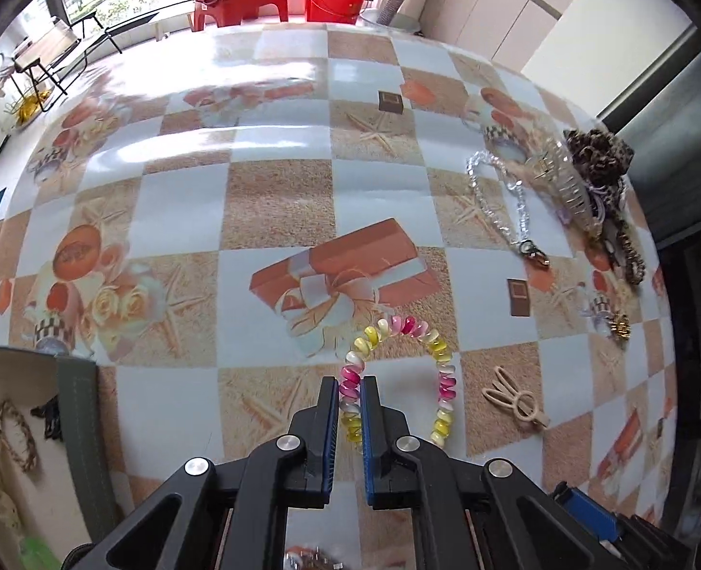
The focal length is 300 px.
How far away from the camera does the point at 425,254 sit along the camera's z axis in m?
0.17

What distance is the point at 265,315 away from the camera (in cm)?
14.7

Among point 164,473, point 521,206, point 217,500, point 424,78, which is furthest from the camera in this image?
point 424,78

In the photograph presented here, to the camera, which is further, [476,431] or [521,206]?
[521,206]

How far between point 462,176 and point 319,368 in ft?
0.54

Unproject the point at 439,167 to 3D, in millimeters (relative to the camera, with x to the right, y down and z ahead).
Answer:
(63, -85, 196)

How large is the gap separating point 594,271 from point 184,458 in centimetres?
33.8

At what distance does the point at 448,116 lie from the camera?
0.699 ft

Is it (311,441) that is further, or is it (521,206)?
(521,206)

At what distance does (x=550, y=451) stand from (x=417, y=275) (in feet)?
0.52

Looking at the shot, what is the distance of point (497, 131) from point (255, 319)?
0.25 meters

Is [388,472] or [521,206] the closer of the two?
[388,472]

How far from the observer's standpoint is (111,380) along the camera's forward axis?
0.12 m

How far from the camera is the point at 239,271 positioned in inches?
5.97

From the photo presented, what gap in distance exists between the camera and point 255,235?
15.9 centimetres

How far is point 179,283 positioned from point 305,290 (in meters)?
0.07

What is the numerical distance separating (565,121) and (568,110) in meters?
0.05

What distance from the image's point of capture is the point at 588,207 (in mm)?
196

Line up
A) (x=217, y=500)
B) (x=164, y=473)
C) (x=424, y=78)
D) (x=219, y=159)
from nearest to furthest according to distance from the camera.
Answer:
1. (x=217, y=500)
2. (x=164, y=473)
3. (x=219, y=159)
4. (x=424, y=78)

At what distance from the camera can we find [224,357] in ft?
0.45

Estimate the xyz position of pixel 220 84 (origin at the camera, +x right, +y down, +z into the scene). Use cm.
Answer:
(-10.6, -16.8, 18.7)

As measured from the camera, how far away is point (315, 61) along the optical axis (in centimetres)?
20.7

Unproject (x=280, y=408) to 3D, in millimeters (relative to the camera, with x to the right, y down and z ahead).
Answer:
(-35, 60, 135)
